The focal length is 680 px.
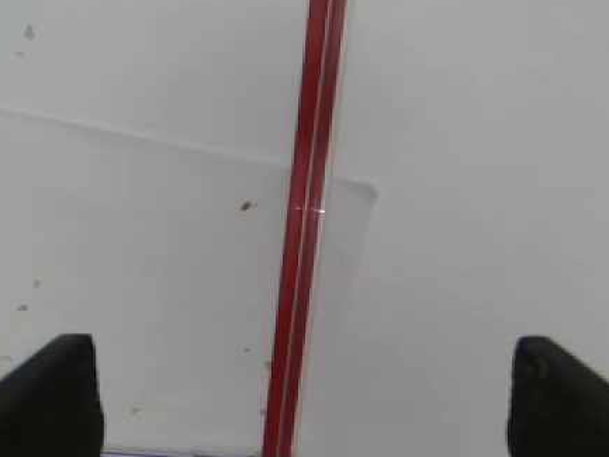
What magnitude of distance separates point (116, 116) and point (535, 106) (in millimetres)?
127

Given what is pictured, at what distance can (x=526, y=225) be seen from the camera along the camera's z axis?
223 mm

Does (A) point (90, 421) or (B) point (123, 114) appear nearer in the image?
(A) point (90, 421)

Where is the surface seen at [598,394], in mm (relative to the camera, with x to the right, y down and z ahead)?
(40, 23, 96)

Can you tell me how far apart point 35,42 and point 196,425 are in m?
0.137

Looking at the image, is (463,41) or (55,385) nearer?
(55,385)

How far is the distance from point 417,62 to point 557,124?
0.048 meters

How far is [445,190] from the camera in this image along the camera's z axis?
8.54 inches

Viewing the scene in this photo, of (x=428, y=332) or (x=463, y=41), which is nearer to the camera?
(x=463, y=41)

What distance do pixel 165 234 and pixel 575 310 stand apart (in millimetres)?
139

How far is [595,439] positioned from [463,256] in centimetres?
13.7

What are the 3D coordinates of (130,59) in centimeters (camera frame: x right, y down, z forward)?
(-5.1, -4.9, 19.8)

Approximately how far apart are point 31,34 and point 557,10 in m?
0.152

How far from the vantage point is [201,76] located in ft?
0.660

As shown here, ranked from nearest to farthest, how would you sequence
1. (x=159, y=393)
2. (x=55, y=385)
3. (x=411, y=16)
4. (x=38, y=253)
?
(x=55, y=385) → (x=411, y=16) → (x=38, y=253) → (x=159, y=393)

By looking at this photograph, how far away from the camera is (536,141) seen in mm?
212

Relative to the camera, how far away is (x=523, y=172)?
21.6 centimetres

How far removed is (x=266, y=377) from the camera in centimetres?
23.8

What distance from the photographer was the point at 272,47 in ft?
0.652

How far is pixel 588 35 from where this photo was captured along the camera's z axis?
202mm

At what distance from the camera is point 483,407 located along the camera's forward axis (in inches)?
9.70

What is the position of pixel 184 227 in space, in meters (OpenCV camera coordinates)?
(-0.038, 0.000, 0.218)

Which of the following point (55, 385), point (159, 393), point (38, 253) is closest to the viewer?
point (55, 385)
